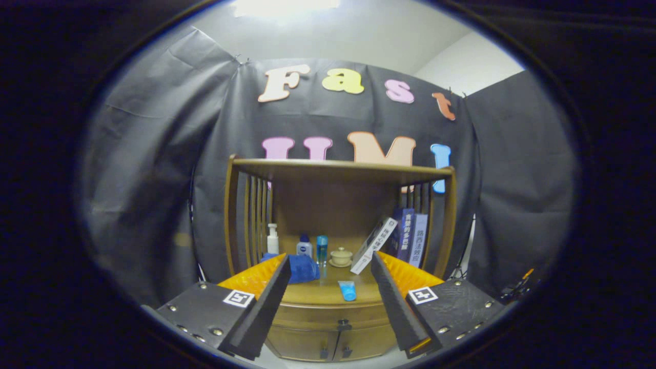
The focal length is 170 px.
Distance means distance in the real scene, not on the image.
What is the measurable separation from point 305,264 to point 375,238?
0.24 meters

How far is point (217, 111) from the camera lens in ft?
1.98

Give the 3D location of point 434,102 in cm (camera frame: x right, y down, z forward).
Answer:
(74.0, -73.3, 87.7)

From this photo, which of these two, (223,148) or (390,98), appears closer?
(223,148)

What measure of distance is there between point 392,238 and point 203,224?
77.7 cm

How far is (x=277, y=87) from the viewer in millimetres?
725

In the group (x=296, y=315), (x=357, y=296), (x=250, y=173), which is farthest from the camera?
(x=250, y=173)

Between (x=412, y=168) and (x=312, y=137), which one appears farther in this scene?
(x=312, y=137)

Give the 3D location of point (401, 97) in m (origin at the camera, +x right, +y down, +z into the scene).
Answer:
(0.440, -0.677, 0.834)

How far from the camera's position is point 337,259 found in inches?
21.93

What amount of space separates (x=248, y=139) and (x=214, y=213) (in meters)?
0.42

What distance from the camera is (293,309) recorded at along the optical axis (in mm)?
292

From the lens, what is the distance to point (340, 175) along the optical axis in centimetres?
45.2

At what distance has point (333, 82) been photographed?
775 mm

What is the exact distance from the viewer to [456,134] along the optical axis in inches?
34.58

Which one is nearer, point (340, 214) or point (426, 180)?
point (426, 180)

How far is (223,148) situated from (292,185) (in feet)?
1.29

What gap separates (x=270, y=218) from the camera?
62.4 centimetres

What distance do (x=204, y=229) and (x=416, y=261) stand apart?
82.5 centimetres

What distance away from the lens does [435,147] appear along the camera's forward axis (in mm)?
840

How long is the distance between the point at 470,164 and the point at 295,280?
1255 mm

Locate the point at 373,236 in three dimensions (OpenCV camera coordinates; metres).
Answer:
(0.148, 0.182, 0.566)

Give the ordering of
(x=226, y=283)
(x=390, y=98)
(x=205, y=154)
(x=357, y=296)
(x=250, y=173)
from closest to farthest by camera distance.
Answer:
1. (x=226, y=283)
2. (x=357, y=296)
3. (x=250, y=173)
4. (x=205, y=154)
5. (x=390, y=98)
